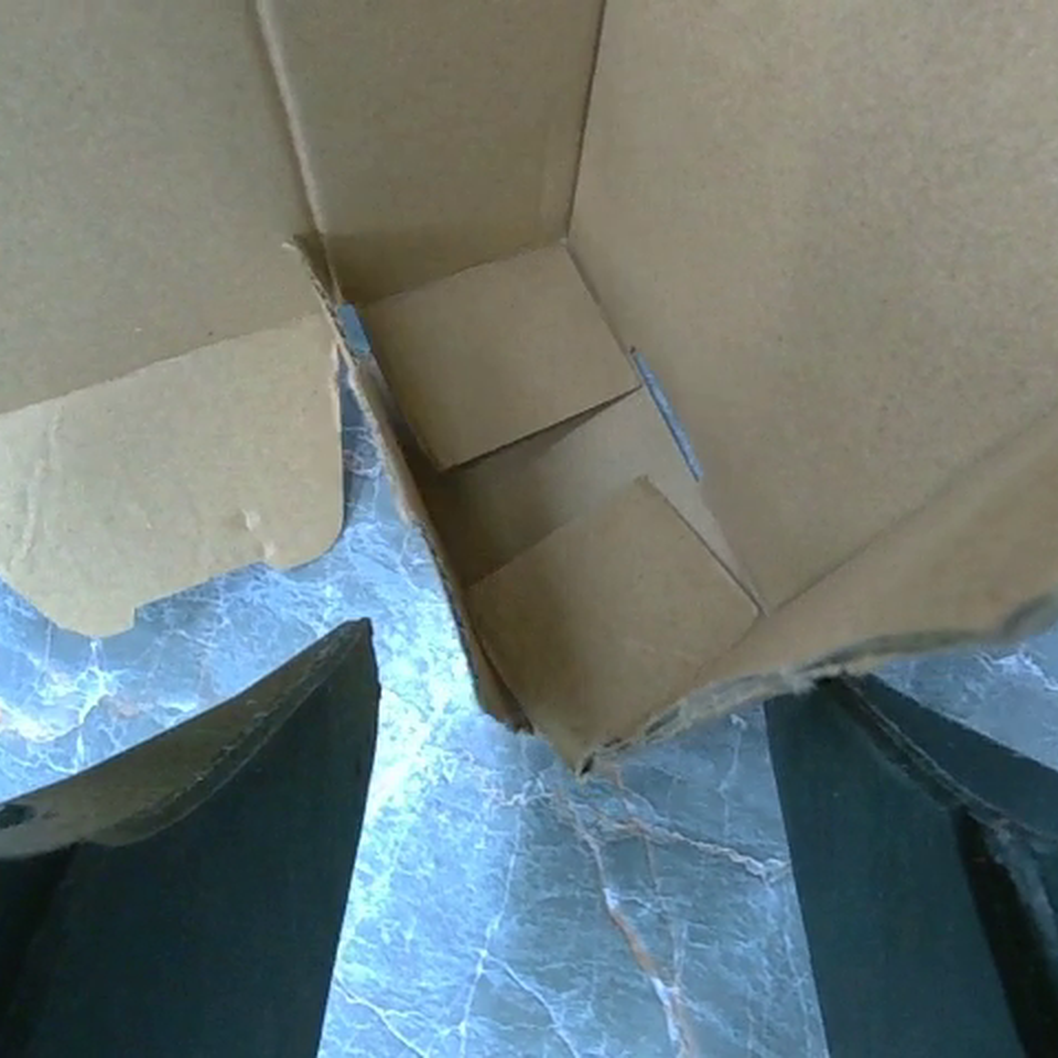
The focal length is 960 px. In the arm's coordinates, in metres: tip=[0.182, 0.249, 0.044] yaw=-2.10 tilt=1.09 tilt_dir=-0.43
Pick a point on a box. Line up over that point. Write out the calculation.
Box: at (867, 232)
Where the gripper would land: (603, 653)
Offset right in the image ≈ 0.045 m
Offset up in the image ≈ 0.045 m
Image right, in the arm's axes = (cos(yaw), sin(yaw)) = (cos(-2.10), sin(-2.10)) = (-0.505, -0.863)
Image up, in the arm's axes = (-sin(yaw), cos(yaw)) = (0.863, -0.505)
Move = offset right × image right + offset up × image up = 0.045 × (-0.505, -0.863) + 0.045 × (0.863, -0.505) = (0.016, -0.062) m
Target = tip + move = (0.182, 0.249) + (0.016, -0.062) = (0.198, 0.187) m
Length of the move = √(0.016² + (-0.062)²) = 0.064 m
Lined up before the move (within 0.02 m)? 0.064 ≥ 0.02, so no
